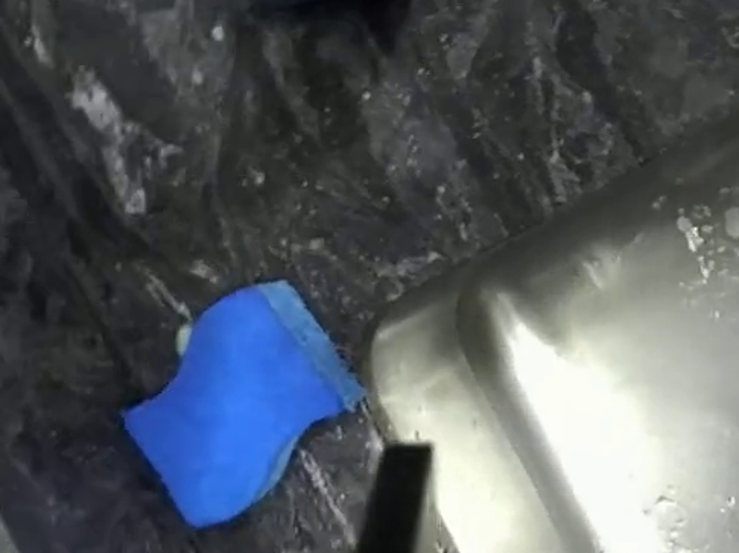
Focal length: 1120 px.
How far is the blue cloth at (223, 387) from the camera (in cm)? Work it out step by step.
True size ≈ 6.8 cm
Edges: (186, 349), (289, 455)
Apparent size = √((289 − 186)² + (455 − 349)²) = 148 px
Distance = focal length × true size ÷ apparent size = 1120 × 6.8 ÷ 148 = 51.5 cm
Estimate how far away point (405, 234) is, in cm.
47.8
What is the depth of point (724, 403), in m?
0.598
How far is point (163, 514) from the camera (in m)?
0.544
